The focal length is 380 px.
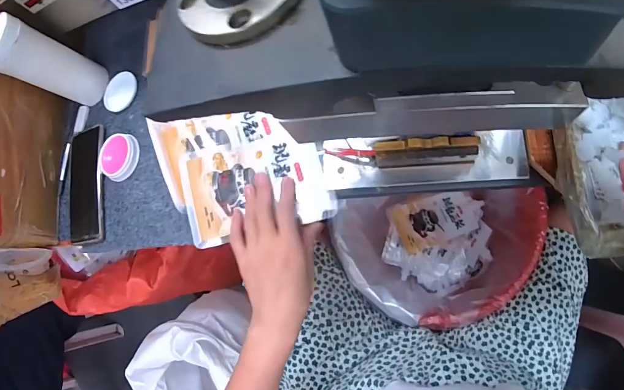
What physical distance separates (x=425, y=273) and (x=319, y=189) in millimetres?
411

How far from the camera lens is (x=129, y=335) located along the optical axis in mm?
1204

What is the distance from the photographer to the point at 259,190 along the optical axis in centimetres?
39.1

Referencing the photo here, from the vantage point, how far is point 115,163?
17.17 inches

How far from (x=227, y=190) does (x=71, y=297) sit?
1.835ft

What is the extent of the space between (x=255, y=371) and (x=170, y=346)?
0.34m

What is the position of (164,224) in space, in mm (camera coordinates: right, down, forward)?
(-175, 34, 424)

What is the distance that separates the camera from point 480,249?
657 millimetres

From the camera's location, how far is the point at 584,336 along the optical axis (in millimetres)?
774

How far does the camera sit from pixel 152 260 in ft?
2.04

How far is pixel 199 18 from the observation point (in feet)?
0.42

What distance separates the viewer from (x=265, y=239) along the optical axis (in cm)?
36.8

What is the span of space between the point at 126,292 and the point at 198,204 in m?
0.33

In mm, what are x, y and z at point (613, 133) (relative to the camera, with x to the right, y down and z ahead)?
(293, -64, 280)

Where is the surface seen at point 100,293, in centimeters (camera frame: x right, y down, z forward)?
(-42.0, 18.7, 64.0)

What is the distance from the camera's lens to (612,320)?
0.56 meters

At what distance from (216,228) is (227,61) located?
0.30 meters
